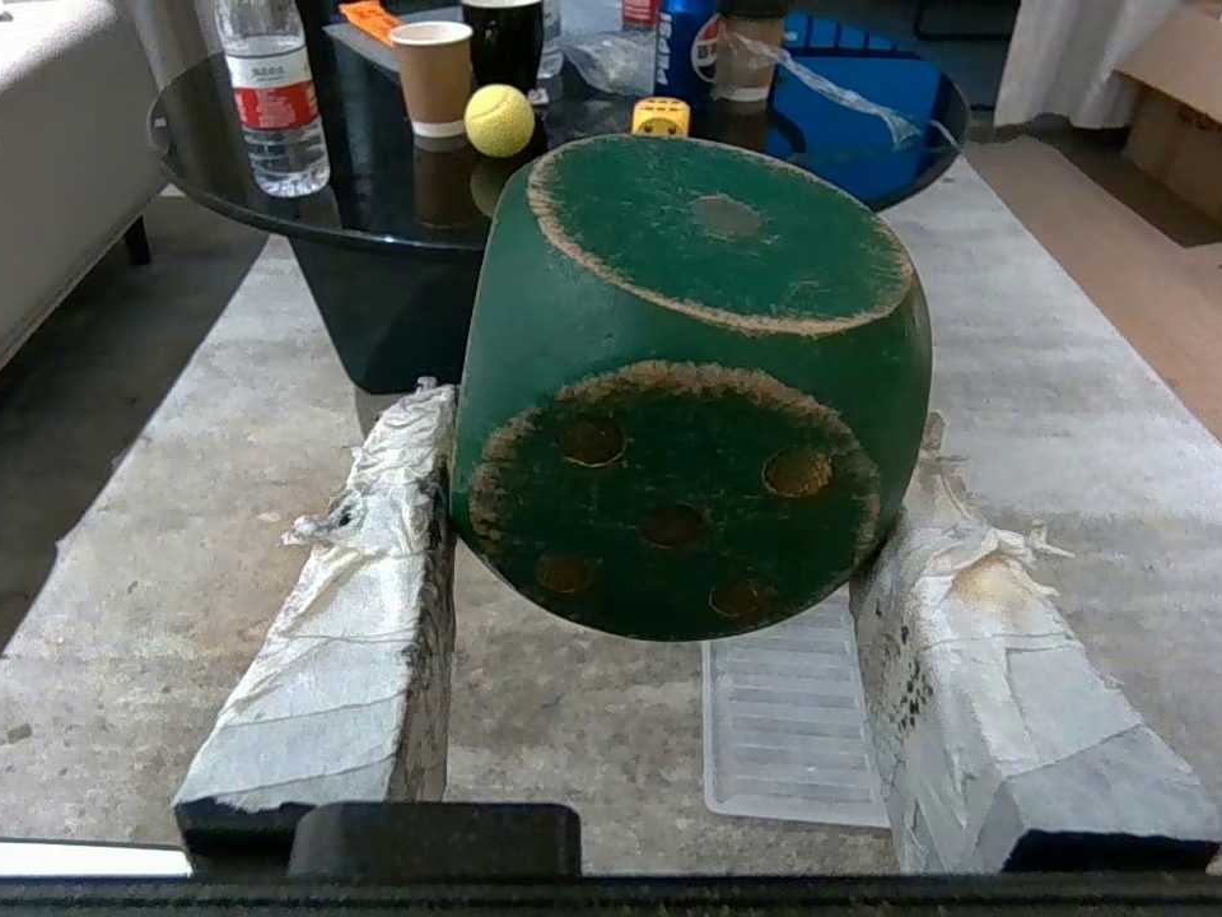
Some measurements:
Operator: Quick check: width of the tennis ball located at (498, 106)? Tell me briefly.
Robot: Roughly 0.064 m.
